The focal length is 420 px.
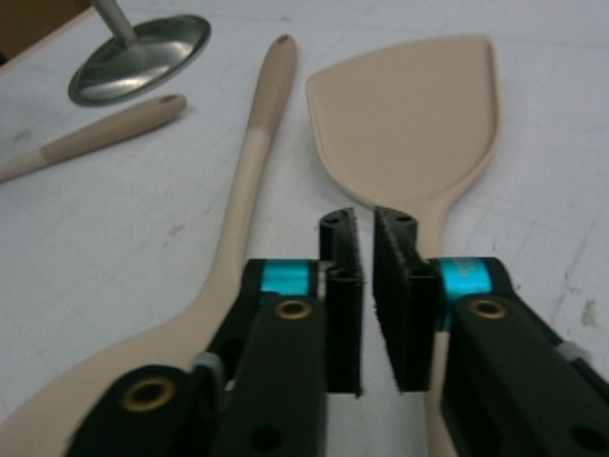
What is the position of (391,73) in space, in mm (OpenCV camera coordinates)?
(46, -82, 215)

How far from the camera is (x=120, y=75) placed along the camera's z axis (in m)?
0.371

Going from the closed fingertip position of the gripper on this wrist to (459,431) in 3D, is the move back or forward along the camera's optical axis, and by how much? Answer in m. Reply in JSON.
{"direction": "back", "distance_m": 0.049}

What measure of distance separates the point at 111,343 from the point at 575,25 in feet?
1.020

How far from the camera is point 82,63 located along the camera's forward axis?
0.435m

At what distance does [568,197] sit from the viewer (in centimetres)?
17.2

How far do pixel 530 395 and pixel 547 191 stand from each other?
0.513ft

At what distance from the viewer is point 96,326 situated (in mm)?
208

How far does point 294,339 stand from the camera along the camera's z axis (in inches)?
2.30

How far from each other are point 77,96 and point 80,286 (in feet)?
0.759

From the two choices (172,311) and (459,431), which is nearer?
(459,431)

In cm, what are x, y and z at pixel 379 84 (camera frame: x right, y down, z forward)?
(4.0, -7.5, 21.5)

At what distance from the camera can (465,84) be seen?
0.658 feet

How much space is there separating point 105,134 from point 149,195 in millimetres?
81

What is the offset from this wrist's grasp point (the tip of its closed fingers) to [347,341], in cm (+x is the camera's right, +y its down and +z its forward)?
(-0.6, 1.4, -3.9)

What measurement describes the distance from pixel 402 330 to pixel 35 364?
20.2 cm

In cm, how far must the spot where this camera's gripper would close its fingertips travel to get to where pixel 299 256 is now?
8.7

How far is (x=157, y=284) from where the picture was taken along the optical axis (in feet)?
0.699

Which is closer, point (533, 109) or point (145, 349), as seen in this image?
point (145, 349)

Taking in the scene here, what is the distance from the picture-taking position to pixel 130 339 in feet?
0.580

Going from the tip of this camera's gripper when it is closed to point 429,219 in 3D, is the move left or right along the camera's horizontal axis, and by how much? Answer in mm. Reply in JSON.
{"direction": "right", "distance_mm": 41}

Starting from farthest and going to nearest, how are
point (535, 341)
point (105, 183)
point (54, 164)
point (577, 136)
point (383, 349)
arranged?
point (54, 164), point (105, 183), point (577, 136), point (383, 349), point (535, 341)

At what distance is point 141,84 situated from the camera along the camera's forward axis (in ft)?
1.173

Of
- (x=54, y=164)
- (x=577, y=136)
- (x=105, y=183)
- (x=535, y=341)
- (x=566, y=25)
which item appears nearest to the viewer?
(x=535, y=341)

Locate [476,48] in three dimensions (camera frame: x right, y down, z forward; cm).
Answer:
(8.7, -9.1, 20.4)

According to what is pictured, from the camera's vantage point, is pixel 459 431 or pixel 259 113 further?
pixel 259 113

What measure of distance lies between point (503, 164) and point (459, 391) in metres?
0.158
